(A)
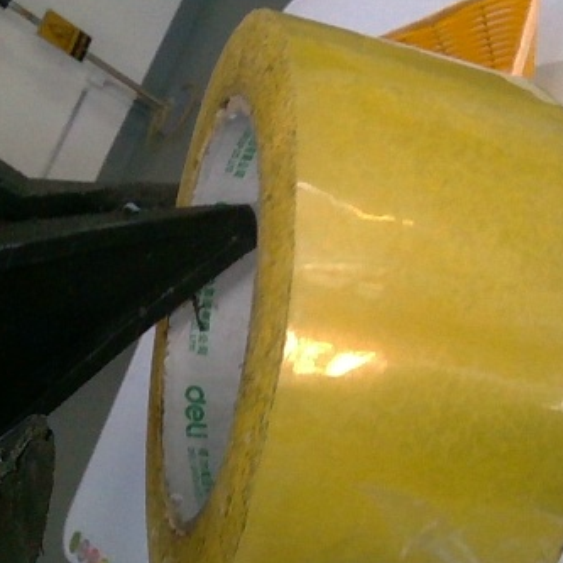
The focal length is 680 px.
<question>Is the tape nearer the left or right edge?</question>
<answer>right</answer>
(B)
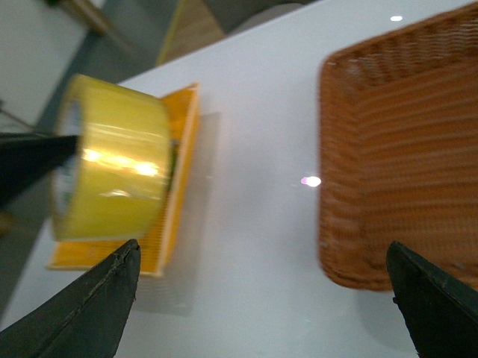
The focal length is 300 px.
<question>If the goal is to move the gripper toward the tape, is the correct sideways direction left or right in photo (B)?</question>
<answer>left</answer>
